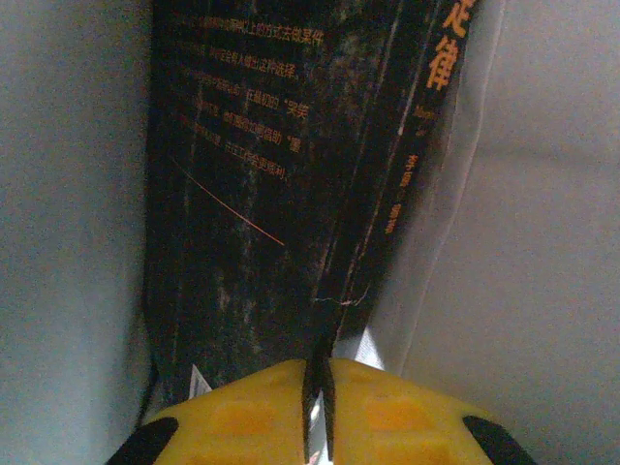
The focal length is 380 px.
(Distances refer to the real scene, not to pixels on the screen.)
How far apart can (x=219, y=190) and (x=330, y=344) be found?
63 millimetres

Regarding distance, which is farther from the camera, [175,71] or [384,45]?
[175,71]

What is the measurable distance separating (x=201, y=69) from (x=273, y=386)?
103mm

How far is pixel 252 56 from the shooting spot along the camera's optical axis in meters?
0.105

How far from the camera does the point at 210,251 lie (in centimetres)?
13.7

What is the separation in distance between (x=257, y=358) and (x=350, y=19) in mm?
99

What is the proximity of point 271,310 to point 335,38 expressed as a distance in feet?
0.244

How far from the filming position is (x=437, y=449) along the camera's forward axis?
5.6cm

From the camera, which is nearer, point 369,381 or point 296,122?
point 369,381

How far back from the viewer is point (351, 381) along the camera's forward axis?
0.248 feet

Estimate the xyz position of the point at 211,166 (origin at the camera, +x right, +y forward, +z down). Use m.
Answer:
(-0.033, 0.129, -0.024)

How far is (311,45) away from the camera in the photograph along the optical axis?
0.089 m

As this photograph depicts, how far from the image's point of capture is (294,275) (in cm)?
10.4

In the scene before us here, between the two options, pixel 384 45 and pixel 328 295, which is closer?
pixel 384 45

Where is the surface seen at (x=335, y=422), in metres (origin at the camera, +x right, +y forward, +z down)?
(0.004, 0.061, 0.030)

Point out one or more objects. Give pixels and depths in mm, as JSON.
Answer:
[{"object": "dark book", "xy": [253, 194], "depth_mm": 114}]

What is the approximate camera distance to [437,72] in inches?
2.99

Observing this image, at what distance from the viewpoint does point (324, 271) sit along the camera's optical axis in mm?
96
